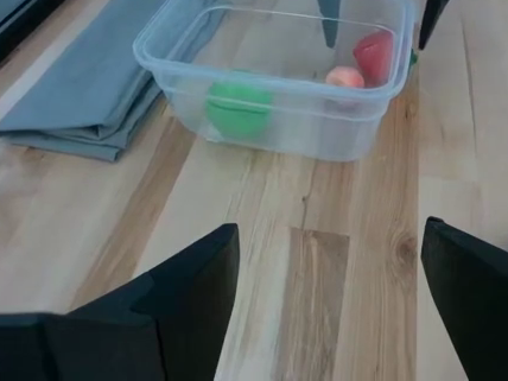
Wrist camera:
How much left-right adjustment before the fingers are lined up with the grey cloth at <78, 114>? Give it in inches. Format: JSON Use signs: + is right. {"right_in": -6.9}
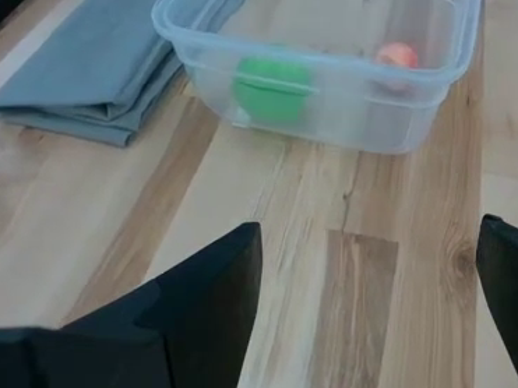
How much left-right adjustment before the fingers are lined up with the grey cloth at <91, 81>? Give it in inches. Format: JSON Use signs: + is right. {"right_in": -6.6}
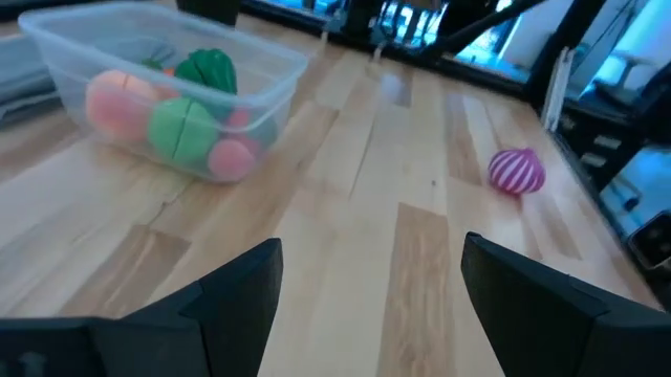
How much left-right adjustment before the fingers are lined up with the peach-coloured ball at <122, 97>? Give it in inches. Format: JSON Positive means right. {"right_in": -6.2}
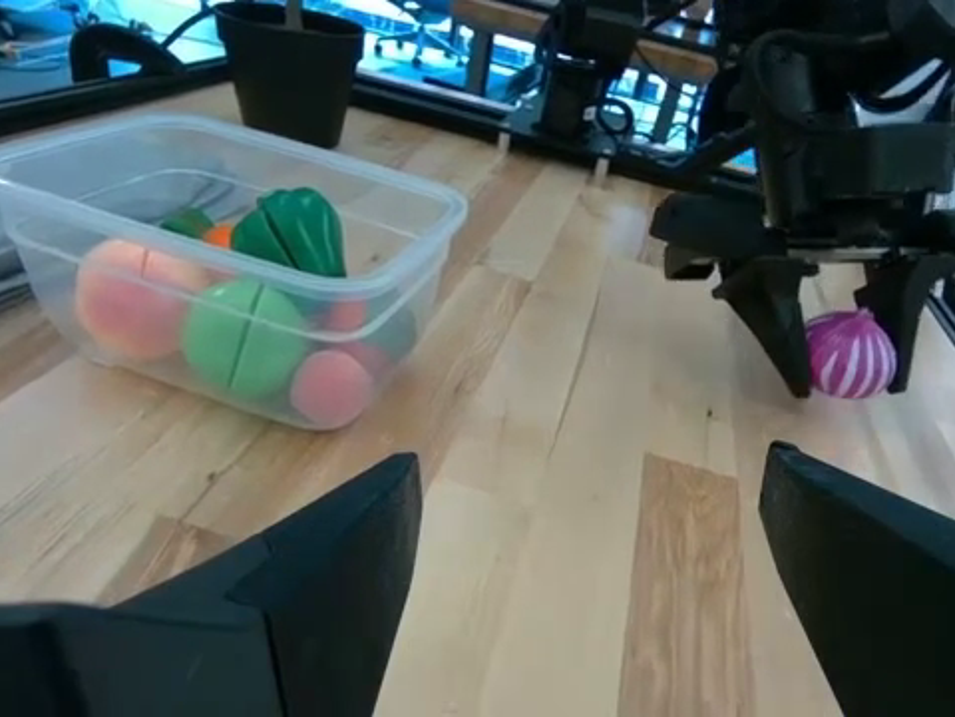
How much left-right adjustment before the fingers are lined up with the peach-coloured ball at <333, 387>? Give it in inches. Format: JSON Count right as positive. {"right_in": -3.5}
